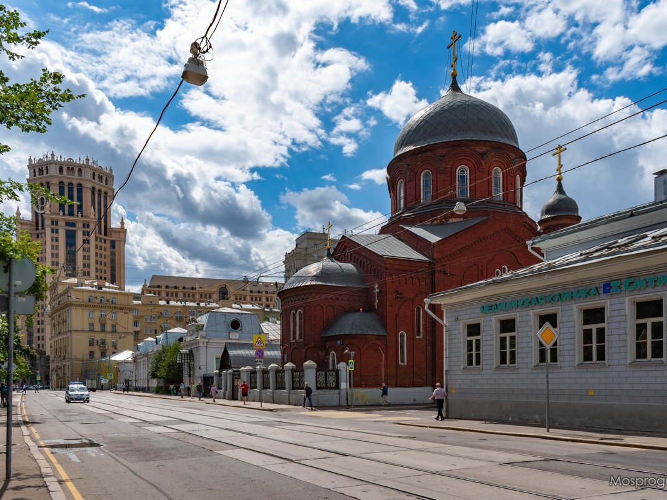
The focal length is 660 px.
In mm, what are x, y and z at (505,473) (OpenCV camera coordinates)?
(2640, 3431, 10035)

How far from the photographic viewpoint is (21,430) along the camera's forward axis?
20981 millimetres

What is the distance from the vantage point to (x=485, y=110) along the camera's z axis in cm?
4717

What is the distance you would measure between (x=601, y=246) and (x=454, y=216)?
2386 cm

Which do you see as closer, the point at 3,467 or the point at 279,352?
the point at 3,467

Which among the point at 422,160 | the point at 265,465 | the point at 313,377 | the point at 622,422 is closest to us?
the point at 265,465

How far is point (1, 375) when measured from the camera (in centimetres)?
4057

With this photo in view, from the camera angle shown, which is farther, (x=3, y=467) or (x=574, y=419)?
(x=574, y=419)

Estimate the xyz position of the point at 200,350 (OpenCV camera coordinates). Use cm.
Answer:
(-1237, 933, 6125)

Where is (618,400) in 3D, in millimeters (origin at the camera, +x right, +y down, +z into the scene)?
(7844, 4136, 17934)

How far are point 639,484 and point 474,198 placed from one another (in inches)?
1444

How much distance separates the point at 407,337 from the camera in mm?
41022

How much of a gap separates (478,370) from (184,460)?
45.4 feet

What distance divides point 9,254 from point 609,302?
601 inches

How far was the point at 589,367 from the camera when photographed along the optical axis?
62.3ft

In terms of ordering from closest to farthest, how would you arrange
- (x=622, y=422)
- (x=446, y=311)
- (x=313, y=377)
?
(x=622, y=422) < (x=446, y=311) < (x=313, y=377)

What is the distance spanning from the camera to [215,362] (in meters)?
60.9

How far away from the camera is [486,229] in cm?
4343

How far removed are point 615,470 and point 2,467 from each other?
10.5 meters

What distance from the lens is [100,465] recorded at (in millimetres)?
12301

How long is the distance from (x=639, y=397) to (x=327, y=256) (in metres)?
28.3

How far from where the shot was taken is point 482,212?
4446 cm

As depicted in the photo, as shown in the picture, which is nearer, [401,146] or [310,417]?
[310,417]
